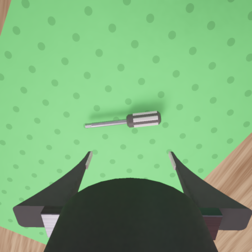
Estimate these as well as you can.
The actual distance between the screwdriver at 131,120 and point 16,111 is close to 18.1 cm.
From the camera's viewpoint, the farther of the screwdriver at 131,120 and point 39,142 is point 39,142.
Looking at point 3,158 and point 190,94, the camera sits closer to point 190,94.
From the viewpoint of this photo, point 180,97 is 24.7 cm away.
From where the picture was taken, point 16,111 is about 26.1 cm away.
